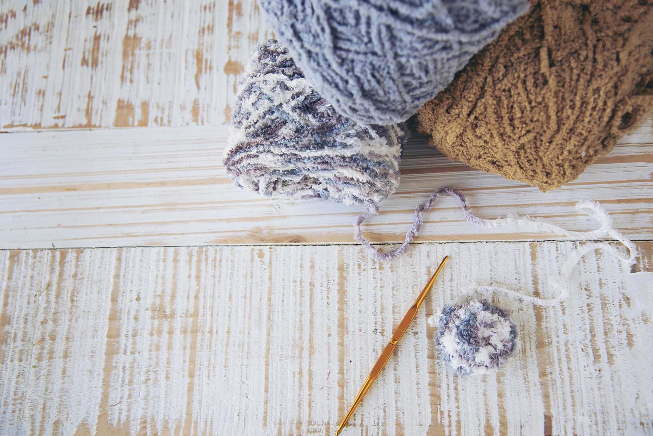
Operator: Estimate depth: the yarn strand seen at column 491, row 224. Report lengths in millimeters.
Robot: The depth is 368 mm.
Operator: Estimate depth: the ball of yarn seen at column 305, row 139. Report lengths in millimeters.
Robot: The depth is 315 mm.
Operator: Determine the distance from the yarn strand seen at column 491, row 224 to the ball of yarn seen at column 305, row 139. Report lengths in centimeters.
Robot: Straight line: 14.4 cm.
